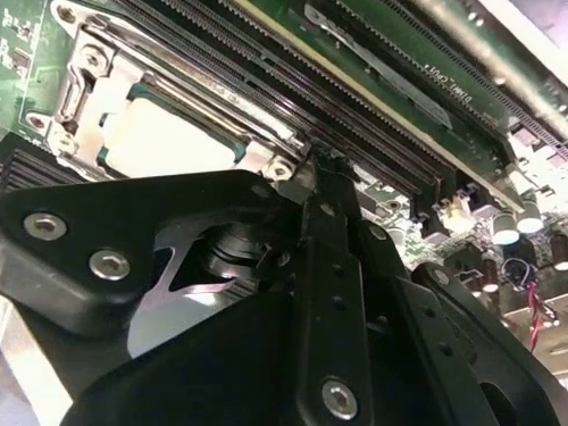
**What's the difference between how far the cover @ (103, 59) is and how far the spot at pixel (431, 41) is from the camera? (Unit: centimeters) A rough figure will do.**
My estimate is 3 cm.

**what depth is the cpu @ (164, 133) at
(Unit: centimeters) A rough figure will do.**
That's 15 cm.

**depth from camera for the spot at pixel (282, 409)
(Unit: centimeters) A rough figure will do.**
I'd estimate 6 cm.

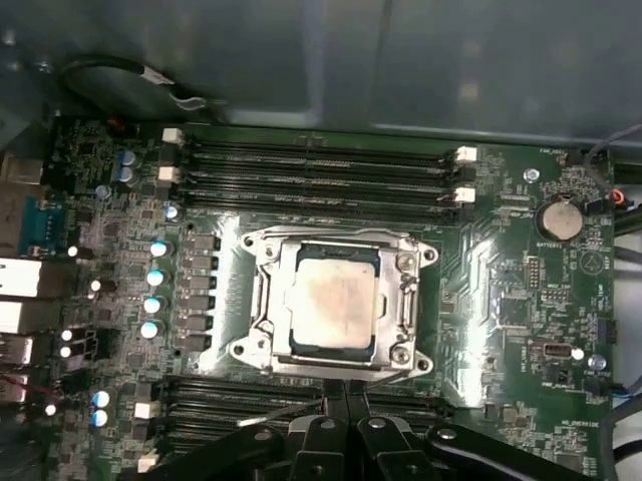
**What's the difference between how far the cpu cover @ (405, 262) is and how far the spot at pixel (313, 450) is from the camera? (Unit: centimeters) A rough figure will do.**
My estimate is 11 cm.

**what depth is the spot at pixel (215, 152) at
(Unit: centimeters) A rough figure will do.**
That's 21 cm.

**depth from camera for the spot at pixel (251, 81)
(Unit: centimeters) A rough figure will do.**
I'd estimate 18 cm.

